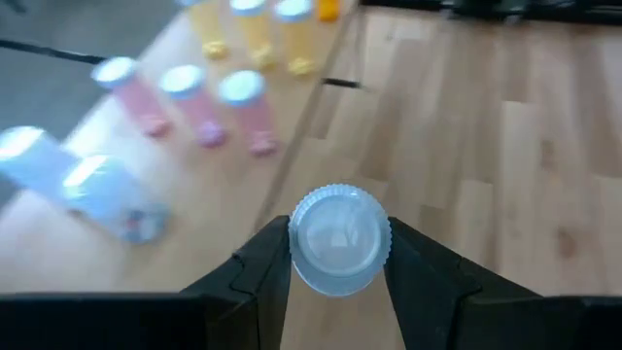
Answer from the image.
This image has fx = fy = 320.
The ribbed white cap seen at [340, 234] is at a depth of nine centimetres.
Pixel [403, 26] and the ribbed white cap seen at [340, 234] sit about fifty-six centimetres from each other.
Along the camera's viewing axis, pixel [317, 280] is ten centimetres out.
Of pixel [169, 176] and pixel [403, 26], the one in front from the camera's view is pixel [169, 176].
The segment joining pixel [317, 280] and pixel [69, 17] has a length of three hundred sixteen centimetres.
